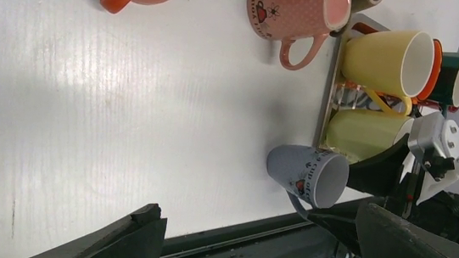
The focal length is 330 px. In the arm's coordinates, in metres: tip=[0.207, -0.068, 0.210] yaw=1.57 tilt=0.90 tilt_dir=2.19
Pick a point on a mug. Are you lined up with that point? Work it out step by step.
Mug: at (306, 175)
Going straight down, the gripper lands at: (95, 127)
Gap right in the picture: about 0.186 m
Gap up in the picture: about -0.079 m
Picture right, in the arm's axes = (cos(yaw), sin(yaw)) = (cos(1.57), sin(1.57)) = (0.001, 1.000)
Picture up, in the arm's axes = (-sin(yaw), cos(yaw)) = (-1.000, 0.001)
Move = gap right * picture right + gap up * picture up = 0.186 * (0.001, 1.000) + (-0.079) * (-1.000, 0.001) = (0.079, 0.186) m
Goal = tip + move = (0.207, -0.068) + (0.079, 0.186) = (0.286, 0.118) m
Distance to move = sqrt(0.079^2 + 0.186^2) = 0.202 m
Lined up (within 0.02 m)? 0.202 >= 0.02, so no
